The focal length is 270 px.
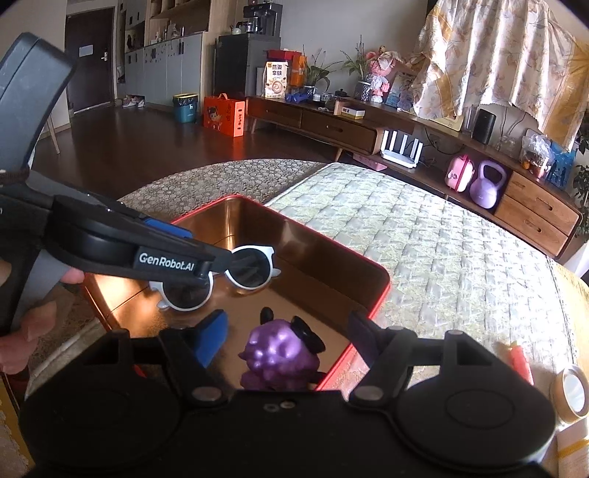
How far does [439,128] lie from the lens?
50.85 inches

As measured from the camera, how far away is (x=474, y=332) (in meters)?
0.239

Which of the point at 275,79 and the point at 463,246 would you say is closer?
the point at 463,246

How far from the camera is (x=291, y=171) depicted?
1.621 feet

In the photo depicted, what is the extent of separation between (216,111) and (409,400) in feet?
8.058

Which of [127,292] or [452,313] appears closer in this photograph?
[127,292]

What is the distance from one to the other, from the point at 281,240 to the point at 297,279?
4.1 cm

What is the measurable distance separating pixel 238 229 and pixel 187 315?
11.4 cm

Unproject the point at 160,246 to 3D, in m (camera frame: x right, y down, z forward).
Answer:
(-0.052, -0.002, 0.102)

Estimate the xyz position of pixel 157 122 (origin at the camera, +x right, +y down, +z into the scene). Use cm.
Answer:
(-140.9, -136.6, 245.3)

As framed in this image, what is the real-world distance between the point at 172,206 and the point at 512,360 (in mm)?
479

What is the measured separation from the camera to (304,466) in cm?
3.7

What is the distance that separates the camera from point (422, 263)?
1.049 ft

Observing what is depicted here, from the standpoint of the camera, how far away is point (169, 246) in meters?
0.106

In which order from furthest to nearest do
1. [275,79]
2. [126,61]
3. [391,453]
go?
[126,61], [275,79], [391,453]

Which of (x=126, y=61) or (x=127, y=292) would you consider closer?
(x=127, y=292)

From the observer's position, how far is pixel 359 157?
1.775 meters

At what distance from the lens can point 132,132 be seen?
88.00 inches

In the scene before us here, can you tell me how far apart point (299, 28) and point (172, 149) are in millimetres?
1440

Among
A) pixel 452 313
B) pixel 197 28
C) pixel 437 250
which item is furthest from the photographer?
pixel 197 28

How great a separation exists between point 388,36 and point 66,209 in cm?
203.5

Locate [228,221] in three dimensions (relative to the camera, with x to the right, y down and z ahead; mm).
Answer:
(-65, -31, 288)

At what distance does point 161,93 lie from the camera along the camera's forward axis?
2.754 m
